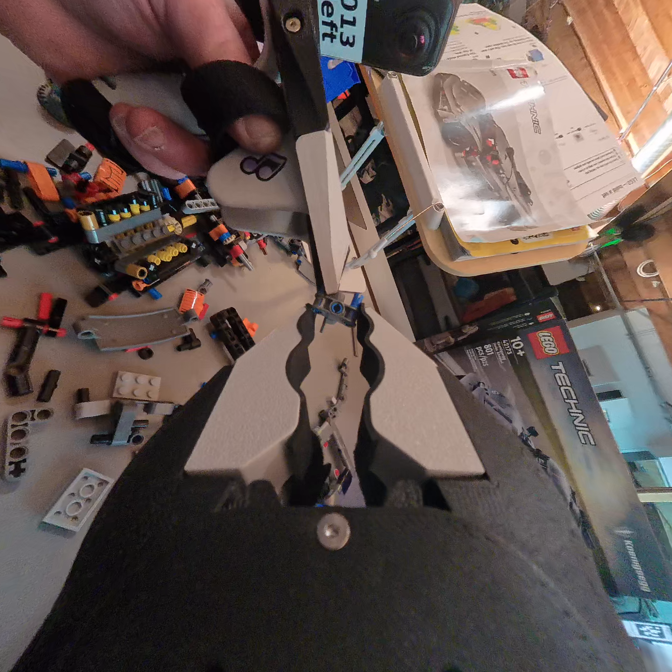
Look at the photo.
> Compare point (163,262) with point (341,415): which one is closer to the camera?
point (163,262)
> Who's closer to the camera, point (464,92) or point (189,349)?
point (189,349)
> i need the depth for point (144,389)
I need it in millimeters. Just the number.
180
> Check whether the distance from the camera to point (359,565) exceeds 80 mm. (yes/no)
no
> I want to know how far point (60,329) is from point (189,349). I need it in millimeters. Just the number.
73
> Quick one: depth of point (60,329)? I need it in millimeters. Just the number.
154
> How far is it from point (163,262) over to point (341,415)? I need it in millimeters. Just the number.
245
